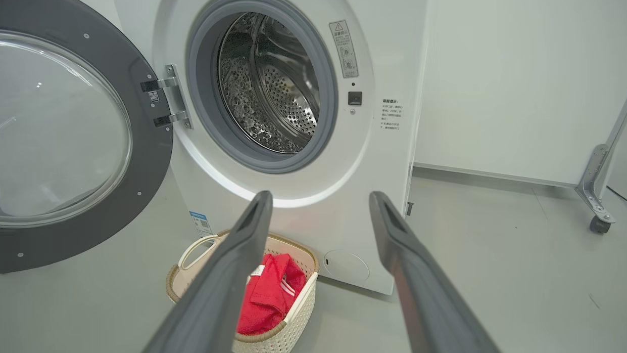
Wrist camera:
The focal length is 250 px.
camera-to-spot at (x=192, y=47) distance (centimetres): 47
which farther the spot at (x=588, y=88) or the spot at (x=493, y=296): spot at (x=588, y=88)
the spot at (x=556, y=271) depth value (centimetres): 62
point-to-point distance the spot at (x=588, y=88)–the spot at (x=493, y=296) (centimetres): 65
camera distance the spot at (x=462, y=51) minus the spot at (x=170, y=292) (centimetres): 34
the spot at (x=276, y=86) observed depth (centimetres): 85
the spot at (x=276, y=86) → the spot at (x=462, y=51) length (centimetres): 59
